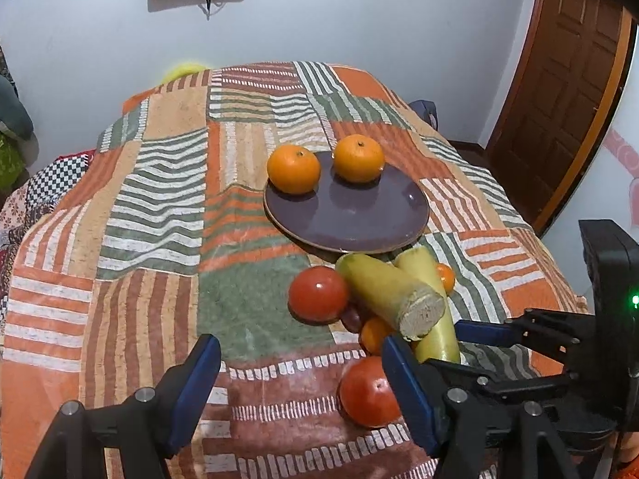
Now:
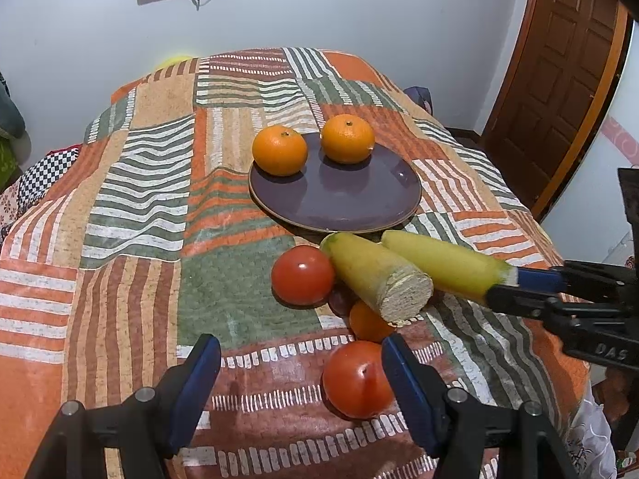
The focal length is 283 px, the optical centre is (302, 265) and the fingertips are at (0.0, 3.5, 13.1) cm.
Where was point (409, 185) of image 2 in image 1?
[418, 207]
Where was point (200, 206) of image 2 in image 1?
[216, 222]
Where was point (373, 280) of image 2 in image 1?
[395, 297]
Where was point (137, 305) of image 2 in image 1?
[157, 318]
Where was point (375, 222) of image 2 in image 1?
[385, 243]
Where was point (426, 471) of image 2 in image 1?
[430, 475]
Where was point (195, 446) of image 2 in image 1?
[216, 453]
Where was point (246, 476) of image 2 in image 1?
out of view
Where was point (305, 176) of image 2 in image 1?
[317, 195]
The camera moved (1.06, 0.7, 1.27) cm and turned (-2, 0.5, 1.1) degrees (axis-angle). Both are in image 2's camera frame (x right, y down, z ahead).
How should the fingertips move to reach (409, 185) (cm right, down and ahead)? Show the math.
Same point in image 1: (418, 207)
Lens distortion: small
Corrected for the turn = (418, 207) rotated by (2, -0.5, -1.1) degrees = (415, 195)
Shift in y = 195 - 185 = 10 px
Pixels from centre = 195 - 265 = -70 px
Depth = (focal length · move down - pixels from centre · move ahead) / shift = (283 · 0.7 - (-70) · 1.27) / 10 = (198.1 - (-88.9)) / 10 = 287 / 10 = 28.7 cm
Right of the camera ≈ 11.8 cm
Down from the camera ≈ -8.8 cm
From the fingertips = (right, down, depth) - fingertips = (11.8, -8.8, 28.7) - (0.0, 3.5, 13.1) = (11.8, -12.3, 15.6) cm
Between the fingers? no
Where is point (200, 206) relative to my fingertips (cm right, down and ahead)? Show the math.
Same point in image 1: (216, 222)
Lens distortion: too large to triangulate
Estimated depth ≈ 28.1 cm
Right of the camera ≈ -10.9 cm
Down from the camera ≈ -6.3 cm
From the fingertips = (right, down, depth) - fingertips = (-10.9, -6.3, 28.1) - (0.0, 3.5, 13.1) = (-10.9, -9.8, 15.0) cm
Between the fingers? no
